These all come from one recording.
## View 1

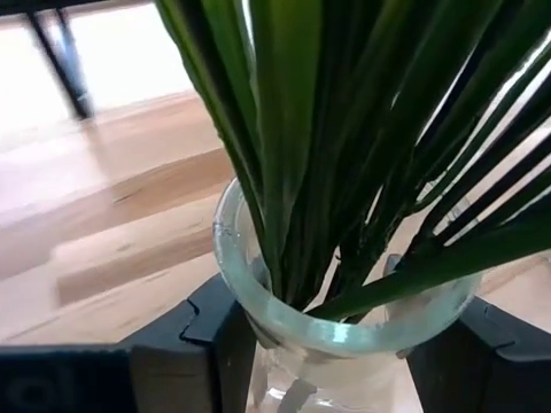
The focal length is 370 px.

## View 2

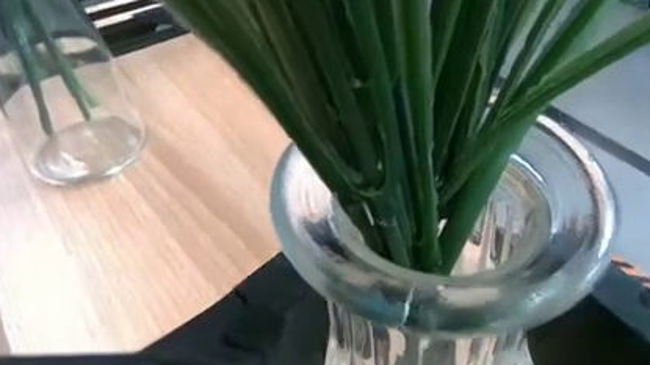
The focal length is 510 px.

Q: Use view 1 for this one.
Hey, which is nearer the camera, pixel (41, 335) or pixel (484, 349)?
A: Pixel (484, 349) is nearer the lens.
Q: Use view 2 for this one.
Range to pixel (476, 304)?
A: Roughly 6.5cm.
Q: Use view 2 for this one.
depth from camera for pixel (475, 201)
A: 7.5cm from the camera.
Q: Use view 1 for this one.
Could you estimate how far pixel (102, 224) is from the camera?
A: The depth is 24.5cm.
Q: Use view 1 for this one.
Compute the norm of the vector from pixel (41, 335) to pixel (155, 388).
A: Estimated: 19.7cm.
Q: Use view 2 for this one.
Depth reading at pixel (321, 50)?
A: Looks like 6.1cm.
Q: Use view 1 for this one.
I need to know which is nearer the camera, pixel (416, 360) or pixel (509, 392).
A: Pretty sure it's pixel (509, 392).
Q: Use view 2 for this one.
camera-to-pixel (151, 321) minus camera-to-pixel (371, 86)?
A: Roughly 14.7cm farther from the camera.
